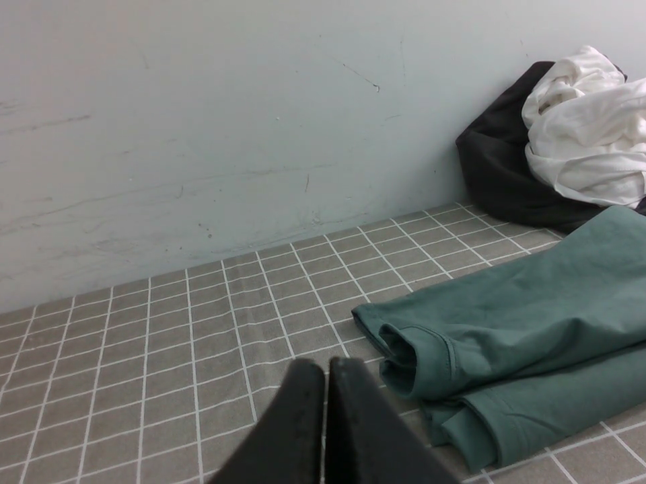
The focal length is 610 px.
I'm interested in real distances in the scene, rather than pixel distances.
distance from the point at (235,249) to the point at (62,212): 0.218m
point-to-point distance the point at (379,20)–the point at (60,296): 0.530m
the point at (486,286)/the point at (62,212) closer to camera: The point at (486,286)
